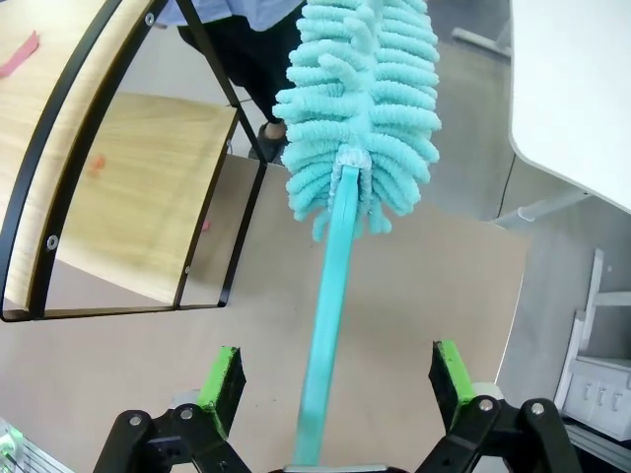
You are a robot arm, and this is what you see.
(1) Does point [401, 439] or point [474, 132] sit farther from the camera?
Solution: point [474, 132]
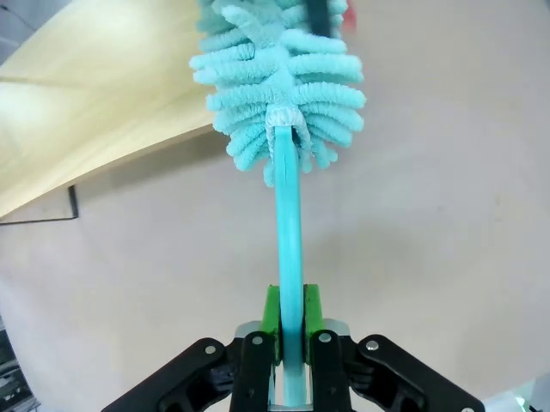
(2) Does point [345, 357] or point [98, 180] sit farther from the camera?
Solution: point [98, 180]
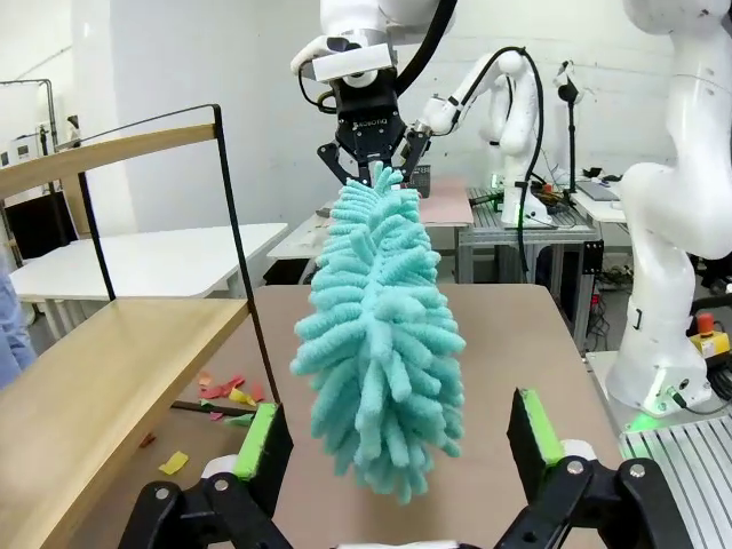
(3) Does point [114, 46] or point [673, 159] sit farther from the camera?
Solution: point [673, 159]
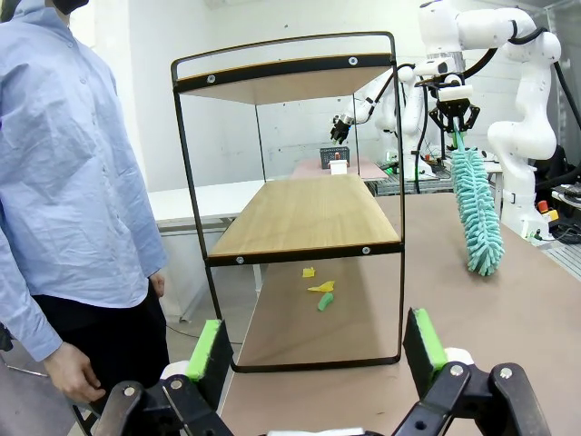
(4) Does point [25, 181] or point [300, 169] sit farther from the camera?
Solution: point [300, 169]
